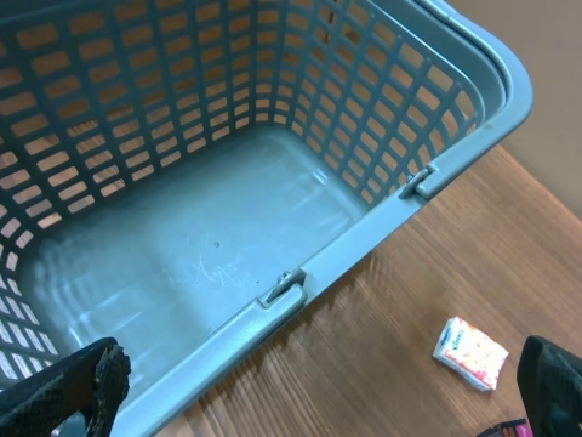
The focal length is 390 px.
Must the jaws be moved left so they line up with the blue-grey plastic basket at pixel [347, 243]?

No

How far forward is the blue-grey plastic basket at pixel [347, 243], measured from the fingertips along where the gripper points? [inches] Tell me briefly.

Looks like 4.2 inches.

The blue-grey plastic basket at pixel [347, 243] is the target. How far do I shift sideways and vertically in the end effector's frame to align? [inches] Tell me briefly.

Shift 0.5 inches right and 1.1 inches down.

